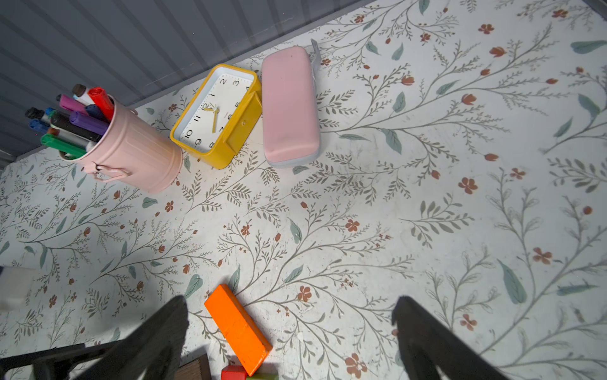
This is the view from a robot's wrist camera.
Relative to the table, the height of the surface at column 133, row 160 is 70 millimeters.
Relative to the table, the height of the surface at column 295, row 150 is 38 millimeters.
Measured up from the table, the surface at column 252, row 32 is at 17 millimeters.
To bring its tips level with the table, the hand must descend 155 millimeters.
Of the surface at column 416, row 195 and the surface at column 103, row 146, the surface at column 103, row 146 is higher.
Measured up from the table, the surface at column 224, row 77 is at 30 millimeters.
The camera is 258 millimeters above the table.
